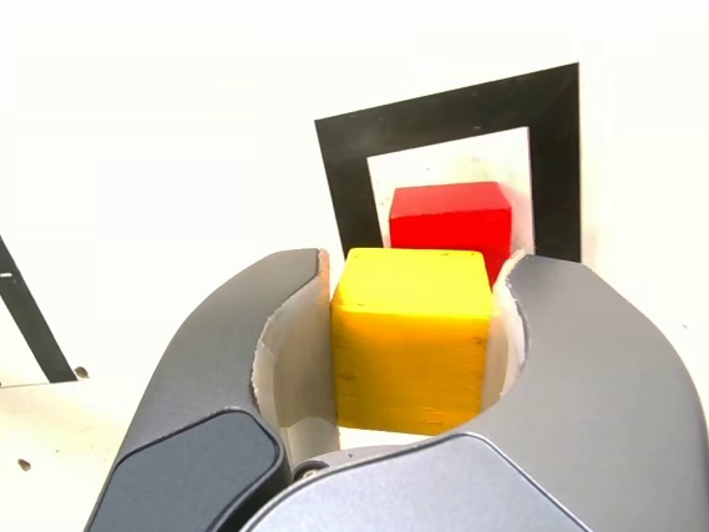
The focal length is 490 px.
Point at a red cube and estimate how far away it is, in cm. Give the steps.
Position in the image: (466, 217)
Opposite edges: (390, 233), (511, 233)
Size in the image = 511 − 390 = 121 px
Actual size ≈ 3.9 cm
Depth = focal length × actual size ÷ size in the image = 490 × 3.9 ÷ 121 = 15.8 cm
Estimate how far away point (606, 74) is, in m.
0.17
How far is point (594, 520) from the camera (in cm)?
5.2
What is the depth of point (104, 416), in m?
0.29
